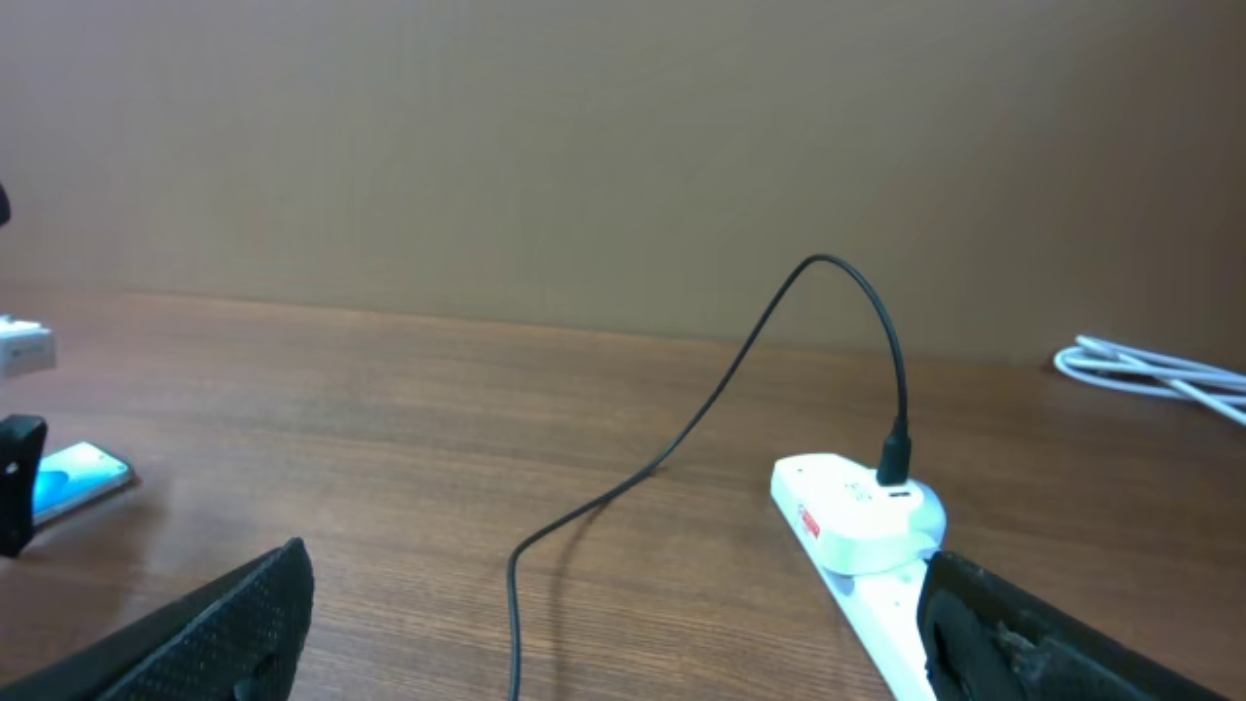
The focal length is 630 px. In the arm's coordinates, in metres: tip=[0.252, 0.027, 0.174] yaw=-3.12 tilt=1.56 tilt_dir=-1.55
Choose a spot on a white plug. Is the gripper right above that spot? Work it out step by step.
White plug: pixel (867, 526)
Going straight down, the gripper lands: below the image
Error right in the image ≈ 0.124 m
Error up in the image ≈ 0.167 m
Image right, in the arm's axes = (cos(yaw), sin(yaw)) = (cos(-3.12), sin(-3.12)) = (-1.000, -0.022)
Image up, in the arm's axes = (-sin(yaw), cos(yaw)) = (0.022, -1.000)
Move = error right × image right + error up × image up = 0.124 × (-1.000, -0.022) + 0.167 × (0.022, -1.000) = (-0.120, -0.170) m
New position = tip + move = (0.252, 0.027) + (-0.120, -0.170) = (0.132, -0.143) m
Distance to move = √((-0.120)² + (-0.170)²) = 0.208 m
Lined up (within 0.02 m)? 0.208 ≥ 0.02, so no
